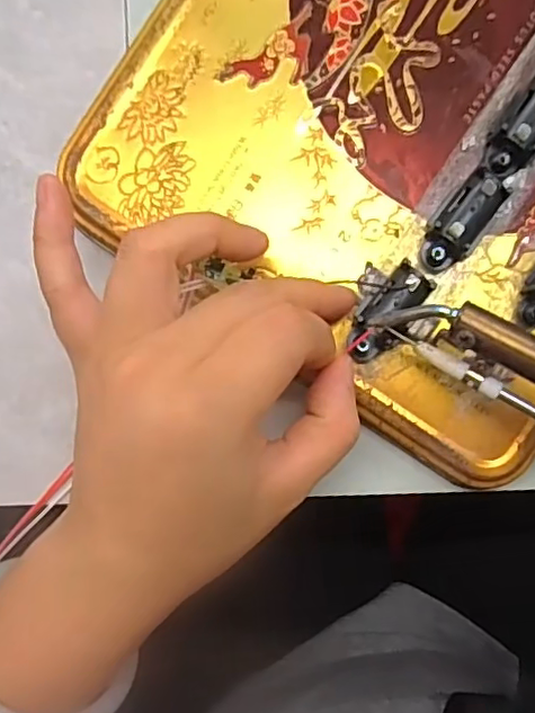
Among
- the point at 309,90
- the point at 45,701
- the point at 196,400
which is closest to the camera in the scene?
the point at 196,400

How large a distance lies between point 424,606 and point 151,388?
0.315 m

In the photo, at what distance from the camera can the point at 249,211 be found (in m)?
0.230

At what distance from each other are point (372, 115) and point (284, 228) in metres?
0.049

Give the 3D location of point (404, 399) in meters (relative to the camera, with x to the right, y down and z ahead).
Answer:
(0.049, 0.016, 0.224)

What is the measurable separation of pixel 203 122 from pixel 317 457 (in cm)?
12.1

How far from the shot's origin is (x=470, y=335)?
0.623ft

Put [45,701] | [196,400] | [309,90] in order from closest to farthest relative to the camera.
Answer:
[196,400], [45,701], [309,90]

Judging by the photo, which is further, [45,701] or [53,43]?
[53,43]

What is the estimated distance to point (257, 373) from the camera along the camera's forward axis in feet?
0.557

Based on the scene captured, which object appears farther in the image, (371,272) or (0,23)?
(0,23)

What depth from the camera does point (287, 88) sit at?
0.232 m

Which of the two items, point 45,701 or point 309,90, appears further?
point 309,90

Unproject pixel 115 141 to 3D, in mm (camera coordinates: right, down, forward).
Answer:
(-50, -70, 233)

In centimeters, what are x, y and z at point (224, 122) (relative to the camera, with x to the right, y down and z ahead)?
(-1.3, -7.8, 23.2)

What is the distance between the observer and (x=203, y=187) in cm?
23.1

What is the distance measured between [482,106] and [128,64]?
0.395ft

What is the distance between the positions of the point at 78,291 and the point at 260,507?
0.082m

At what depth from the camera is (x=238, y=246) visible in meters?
0.201

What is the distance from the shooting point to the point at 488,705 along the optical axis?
0.292m

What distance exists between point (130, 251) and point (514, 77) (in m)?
0.148

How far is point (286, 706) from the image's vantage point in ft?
1.092

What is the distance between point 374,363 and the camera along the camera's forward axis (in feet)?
0.735
